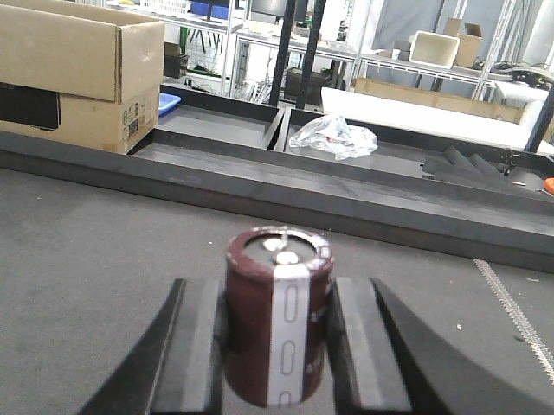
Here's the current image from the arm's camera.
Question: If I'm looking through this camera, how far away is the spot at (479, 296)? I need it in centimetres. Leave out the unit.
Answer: 70.4

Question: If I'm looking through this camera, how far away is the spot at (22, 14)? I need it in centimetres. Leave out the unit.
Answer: 71.9

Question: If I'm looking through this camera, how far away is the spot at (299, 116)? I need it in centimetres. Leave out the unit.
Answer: 171.6

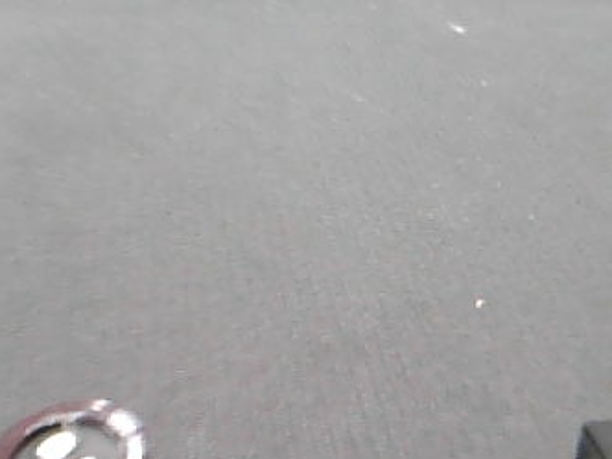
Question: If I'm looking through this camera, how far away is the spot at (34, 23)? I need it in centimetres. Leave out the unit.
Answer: 43.4

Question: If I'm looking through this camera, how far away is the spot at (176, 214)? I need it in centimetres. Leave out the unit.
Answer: 30.3

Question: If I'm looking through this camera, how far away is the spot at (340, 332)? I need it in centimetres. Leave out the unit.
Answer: 25.7

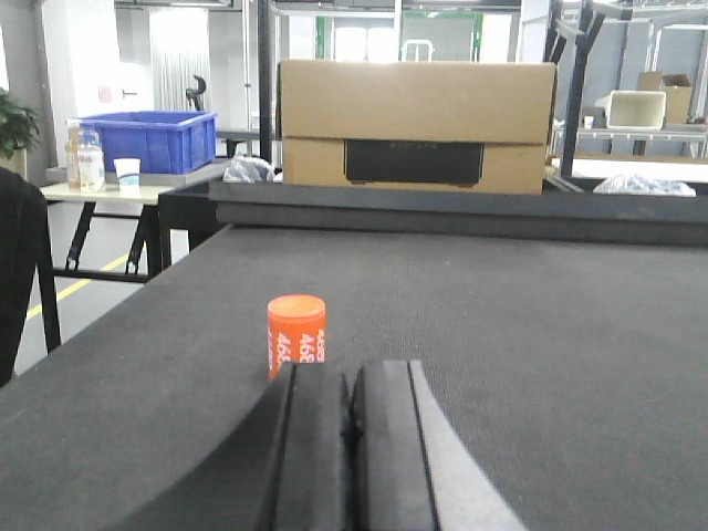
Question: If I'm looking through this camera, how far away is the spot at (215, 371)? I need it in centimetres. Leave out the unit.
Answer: 49.3

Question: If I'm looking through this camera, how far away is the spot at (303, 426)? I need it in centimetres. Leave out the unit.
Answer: 8.7

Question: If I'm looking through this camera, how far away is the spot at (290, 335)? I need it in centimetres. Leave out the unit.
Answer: 41.6

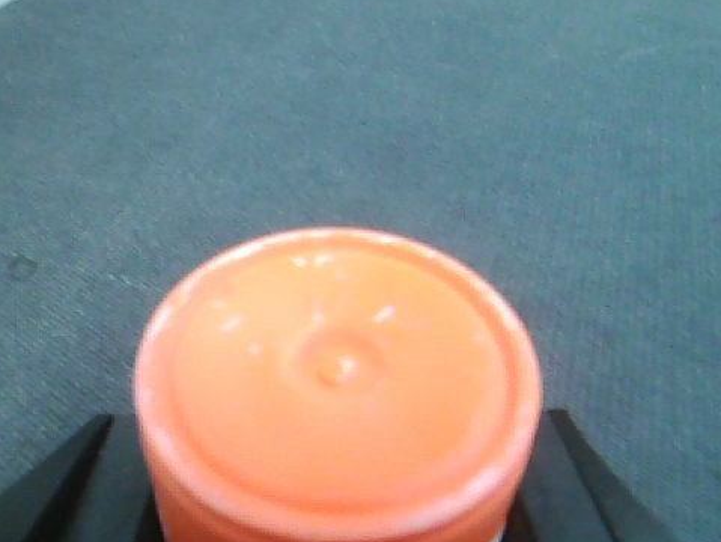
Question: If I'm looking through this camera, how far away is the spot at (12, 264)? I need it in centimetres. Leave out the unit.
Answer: 18.8

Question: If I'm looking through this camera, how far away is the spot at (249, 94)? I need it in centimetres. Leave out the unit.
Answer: 25.5

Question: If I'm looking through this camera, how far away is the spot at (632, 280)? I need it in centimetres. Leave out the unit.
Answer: 20.6

